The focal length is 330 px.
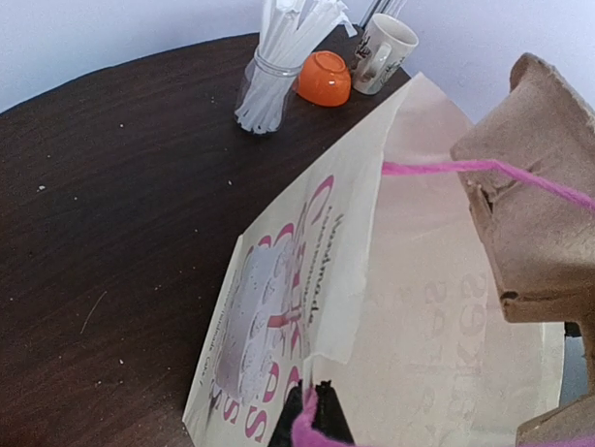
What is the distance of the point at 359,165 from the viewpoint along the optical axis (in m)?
0.108

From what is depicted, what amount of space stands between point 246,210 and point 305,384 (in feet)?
1.089

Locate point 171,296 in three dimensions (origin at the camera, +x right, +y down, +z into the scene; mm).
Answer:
(-138, 78, 331)

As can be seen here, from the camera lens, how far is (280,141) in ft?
1.534

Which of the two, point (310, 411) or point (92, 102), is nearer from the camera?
point (310, 411)

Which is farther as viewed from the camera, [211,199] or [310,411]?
[211,199]

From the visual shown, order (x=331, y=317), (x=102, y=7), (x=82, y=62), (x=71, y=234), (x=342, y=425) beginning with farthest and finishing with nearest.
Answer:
1. (x=82, y=62)
2. (x=102, y=7)
3. (x=71, y=234)
4. (x=331, y=317)
5. (x=342, y=425)

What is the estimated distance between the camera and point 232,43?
53.4cm

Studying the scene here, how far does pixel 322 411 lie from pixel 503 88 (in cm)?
73.6

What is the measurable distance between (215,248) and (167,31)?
38.7 cm

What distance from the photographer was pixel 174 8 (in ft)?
1.400

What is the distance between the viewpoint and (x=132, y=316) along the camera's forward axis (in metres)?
0.308

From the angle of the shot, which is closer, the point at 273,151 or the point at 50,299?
the point at 50,299

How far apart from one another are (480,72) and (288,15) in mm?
535

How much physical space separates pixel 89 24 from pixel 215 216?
355 millimetres

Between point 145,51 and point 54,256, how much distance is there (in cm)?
36.7

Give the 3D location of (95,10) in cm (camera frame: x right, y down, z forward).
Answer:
(-29.4, -30.8, 34.0)

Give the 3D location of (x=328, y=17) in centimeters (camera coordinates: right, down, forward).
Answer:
(3.1, -22.6, 30.9)

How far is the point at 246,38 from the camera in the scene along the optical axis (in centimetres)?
55.3

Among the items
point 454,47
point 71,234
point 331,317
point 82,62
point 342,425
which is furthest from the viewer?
point 454,47

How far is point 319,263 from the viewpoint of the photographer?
104mm

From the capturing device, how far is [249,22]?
546 millimetres

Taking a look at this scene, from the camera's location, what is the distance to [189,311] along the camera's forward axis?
1.086ft
